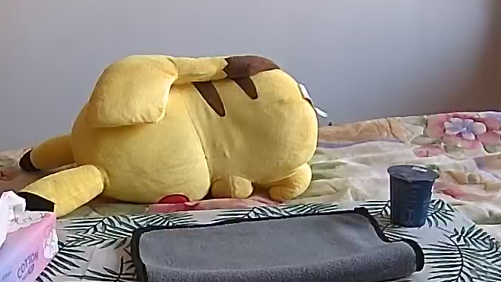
Input: Starting at the yellow plush toy and applying the offset to the dark blue cup twice, on which side of the dark blue cup do you land, left or right? Return JSON.
Output: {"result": "right"}
Input: If the dark blue cup is to end up where the yellow plush toy is now, must it go left or right in the camera view? Return JSON.
Output: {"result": "left"}
Input: Which of the yellow plush toy or the dark blue cup survives longer if the picture is cropped upward from its bottom? Return JSON.
Output: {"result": "the yellow plush toy"}
